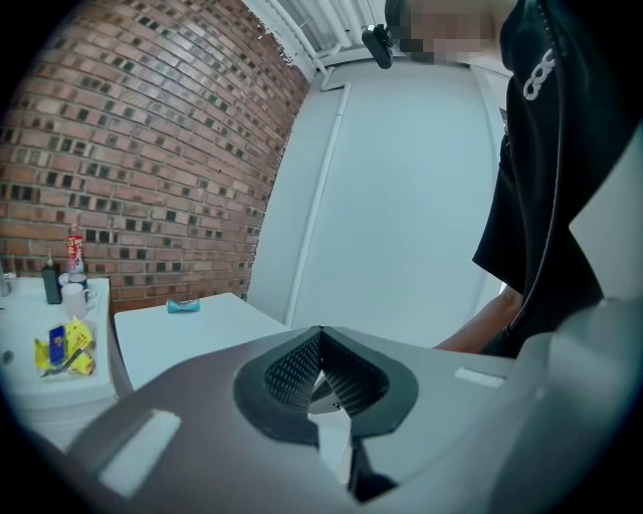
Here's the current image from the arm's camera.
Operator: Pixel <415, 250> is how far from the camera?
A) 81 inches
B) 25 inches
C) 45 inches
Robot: B
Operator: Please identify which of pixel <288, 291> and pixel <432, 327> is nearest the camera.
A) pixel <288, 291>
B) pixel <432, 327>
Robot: B
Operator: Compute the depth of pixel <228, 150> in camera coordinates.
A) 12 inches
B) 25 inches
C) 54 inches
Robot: B
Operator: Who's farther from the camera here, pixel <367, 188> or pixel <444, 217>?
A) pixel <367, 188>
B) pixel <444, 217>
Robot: A
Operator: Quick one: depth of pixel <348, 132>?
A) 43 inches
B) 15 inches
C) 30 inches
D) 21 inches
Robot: C
